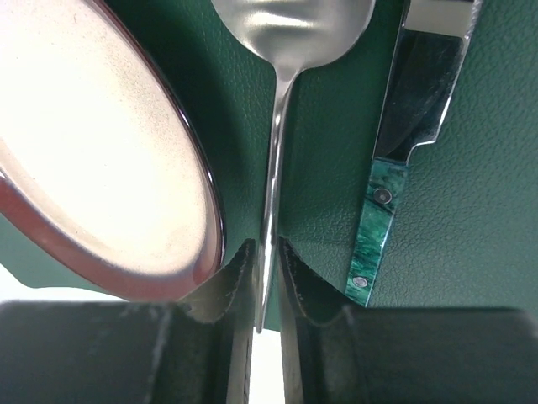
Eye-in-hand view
Zoomed in at the bottom of this image and scrolling up, which of the knife at (435,29) or the green handle at (387,174) comes into view first? the green handle
To drop the knife at (435,29) out of the shot soonest, which way should the camera pan, left or right? left
To bring the knife at (435,29) horizontally closer to the spoon at (299,35), is moving it rightward in the image the wrong way? yes
If you nudge a selection box from the green handle at (387,174) to the spoon at (299,35) on this image using arrow keys, do you press right or left? left
Cropping away the half of the image without the green handle at (387,174), which half would be kept, left or right? right
After a quarter turn clockwise of the image, which of the green handle at (387,174) or the spoon at (299,35) lies closer to the left edge? the green handle
